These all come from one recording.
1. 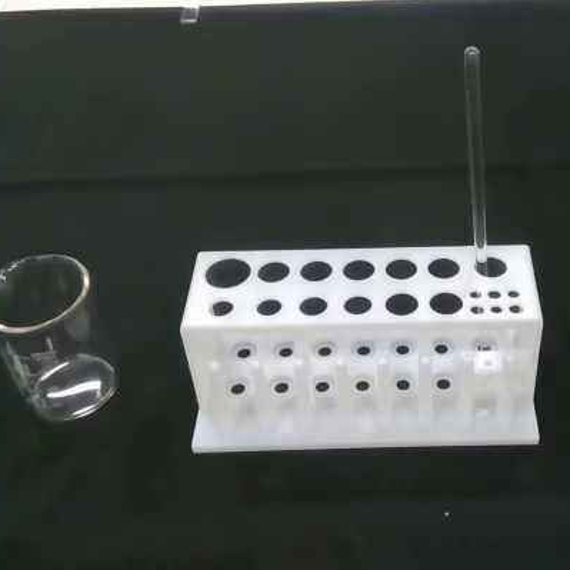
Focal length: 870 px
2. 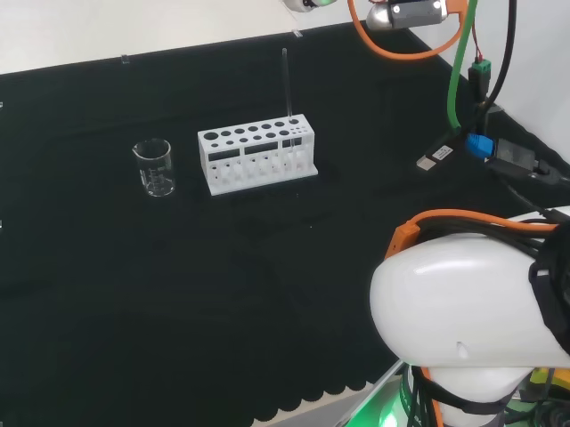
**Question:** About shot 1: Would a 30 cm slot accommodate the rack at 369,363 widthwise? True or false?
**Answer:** true

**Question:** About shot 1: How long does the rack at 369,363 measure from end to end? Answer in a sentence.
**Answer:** Measured along its longest side, the rack at 369,363 is about 22.8 cm.

